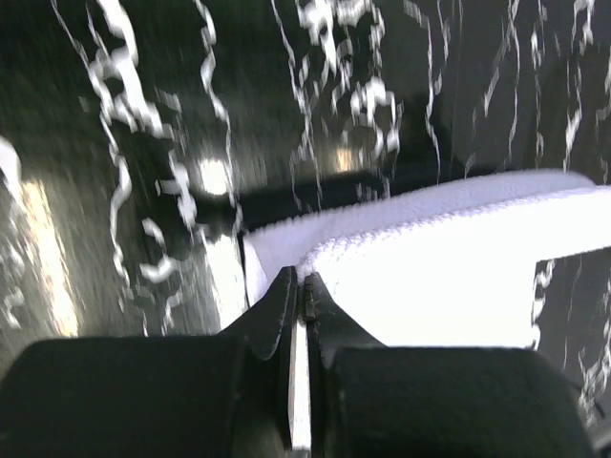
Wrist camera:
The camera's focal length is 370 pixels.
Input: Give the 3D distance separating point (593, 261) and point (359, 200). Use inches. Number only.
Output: 11.1
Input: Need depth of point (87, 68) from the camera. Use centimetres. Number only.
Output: 15.6
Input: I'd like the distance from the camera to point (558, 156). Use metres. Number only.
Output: 0.297
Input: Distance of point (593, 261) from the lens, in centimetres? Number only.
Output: 35.8
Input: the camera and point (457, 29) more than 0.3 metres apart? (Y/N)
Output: N
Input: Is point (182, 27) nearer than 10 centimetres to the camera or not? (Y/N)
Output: N
